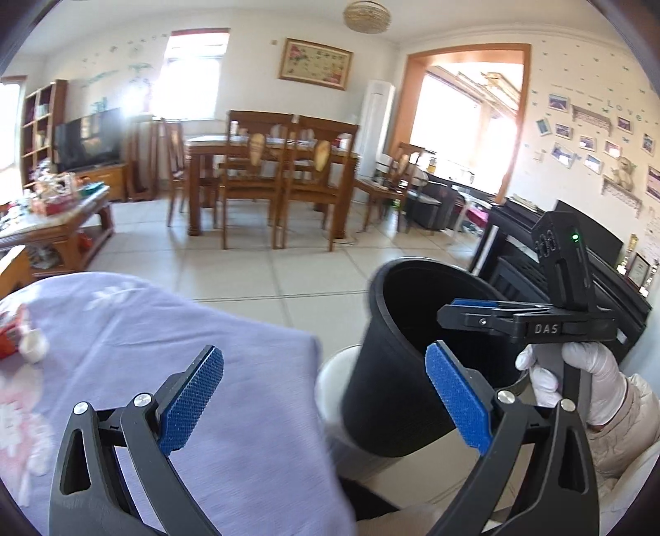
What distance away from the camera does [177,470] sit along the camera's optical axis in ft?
0.354

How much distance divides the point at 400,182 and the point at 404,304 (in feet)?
8.518

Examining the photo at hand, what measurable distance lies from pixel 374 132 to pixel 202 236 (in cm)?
261.4

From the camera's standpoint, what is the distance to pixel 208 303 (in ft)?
4.163

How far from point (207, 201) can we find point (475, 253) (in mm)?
2474

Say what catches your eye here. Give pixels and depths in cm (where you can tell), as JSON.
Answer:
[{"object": "tiled floor", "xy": [248, 272], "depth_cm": 157.3}, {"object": "lilac-clothed table", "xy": [165, 350], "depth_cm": 18.6}, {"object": "black trash bin", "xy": [396, 371], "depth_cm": 24.8}, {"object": "black piano", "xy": [519, 276], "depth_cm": 112.6}, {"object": "red wrapper", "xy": [8, 342]}, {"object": "small white cup", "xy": [34, 346]}]

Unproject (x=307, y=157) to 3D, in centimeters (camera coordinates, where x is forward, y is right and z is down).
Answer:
(166.5, -11.4, -84.3)

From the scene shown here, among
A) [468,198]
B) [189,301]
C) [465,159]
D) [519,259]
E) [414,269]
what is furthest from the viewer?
[465,159]

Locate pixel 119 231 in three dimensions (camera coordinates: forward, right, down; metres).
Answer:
(1.745, -1.863, -0.417)

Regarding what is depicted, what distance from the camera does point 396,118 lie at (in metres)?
3.062

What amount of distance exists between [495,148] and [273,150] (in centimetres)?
417.6

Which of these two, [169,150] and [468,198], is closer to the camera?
[169,150]

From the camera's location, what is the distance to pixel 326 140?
1.530 meters

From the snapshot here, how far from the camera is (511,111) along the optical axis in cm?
258.9

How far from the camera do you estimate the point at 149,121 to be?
200.6 centimetres

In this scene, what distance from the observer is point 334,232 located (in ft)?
6.607

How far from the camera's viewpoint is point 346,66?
266.6 cm

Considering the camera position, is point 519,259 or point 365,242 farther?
point 365,242
